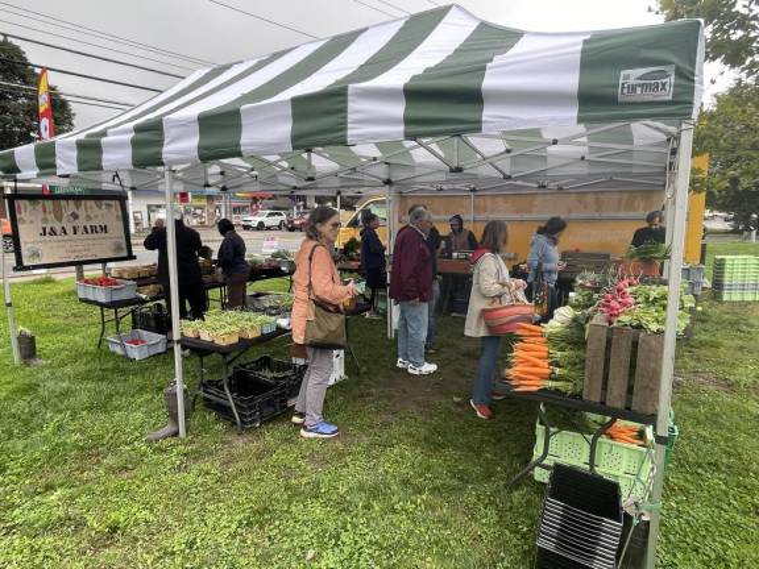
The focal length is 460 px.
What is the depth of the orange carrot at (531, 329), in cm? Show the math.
Edge pixels: (517, 327), (543, 330)
True size ≈ 17.2 cm
Size in the image = √((543 − 517)² + (330 − 327)²) = 26 px
Distance = focal length × true size ÷ size in the image = 460 × 17.2 ÷ 26 = 304.3 cm
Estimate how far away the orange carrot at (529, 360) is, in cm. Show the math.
Edge pixels: (512, 358), (548, 362)
True size ≈ 21.5 cm
Size in the image = √((548 − 512)² + (362 − 358)²) = 36 px
Distance = focal length × true size ÷ size in the image = 460 × 21.5 ÷ 36 = 274.7 cm
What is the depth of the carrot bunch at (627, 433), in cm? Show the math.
Edge pixels: (605, 430), (645, 440)
True size ≈ 24.8 cm
Size in the image = √((645 − 605)² + (440 − 430)²) = 41 px
Distance = focal length × true size ÷ size in the image = 460 × 24.8 ÷ 41 = 278.2 cm
